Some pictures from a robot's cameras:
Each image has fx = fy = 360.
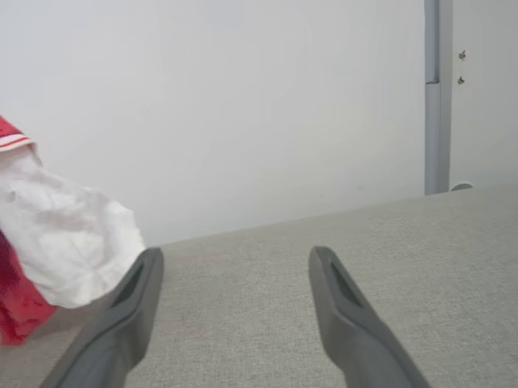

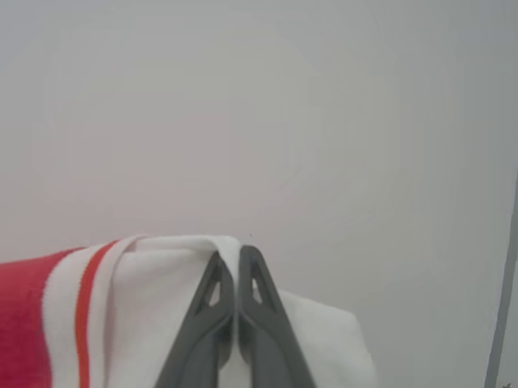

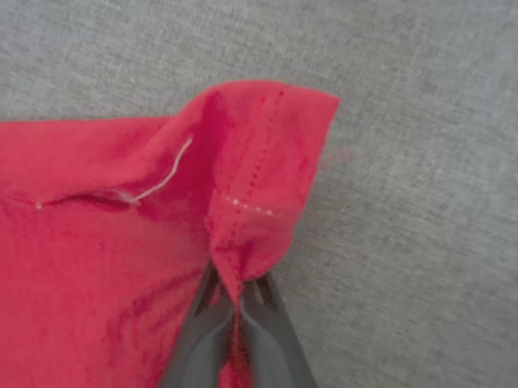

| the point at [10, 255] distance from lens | 105 mm. |
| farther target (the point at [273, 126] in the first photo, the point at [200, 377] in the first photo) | The point at [273, 126] in the first photo. |
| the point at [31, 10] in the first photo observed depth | 451 mm. |
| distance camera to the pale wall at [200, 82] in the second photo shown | 253 mm. |
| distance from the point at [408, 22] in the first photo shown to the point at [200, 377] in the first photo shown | 514 mm. |
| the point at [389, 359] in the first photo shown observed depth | 72 mm. |
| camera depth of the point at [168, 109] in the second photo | 261 mm. |
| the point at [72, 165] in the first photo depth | 533 mm. |
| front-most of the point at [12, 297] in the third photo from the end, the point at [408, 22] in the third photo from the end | The point at [12, 297] in the third photo from the end. |
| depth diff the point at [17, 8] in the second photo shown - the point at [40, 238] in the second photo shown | -69 mm. |
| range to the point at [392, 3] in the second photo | 267 mm. |
